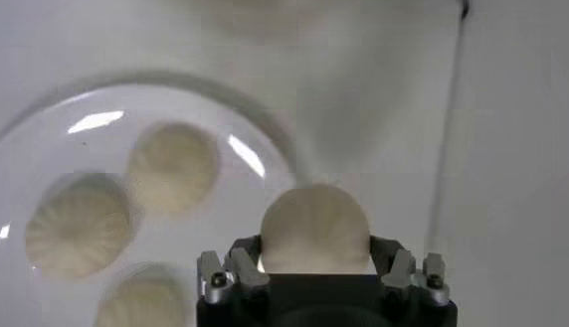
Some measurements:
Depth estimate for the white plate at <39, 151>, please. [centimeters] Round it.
33cm
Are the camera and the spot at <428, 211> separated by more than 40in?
No
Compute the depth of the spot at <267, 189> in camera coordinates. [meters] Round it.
0.40m
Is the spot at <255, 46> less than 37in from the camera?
Yes
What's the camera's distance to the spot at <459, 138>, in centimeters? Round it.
44cm
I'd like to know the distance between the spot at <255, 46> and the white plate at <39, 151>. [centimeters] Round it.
25cm
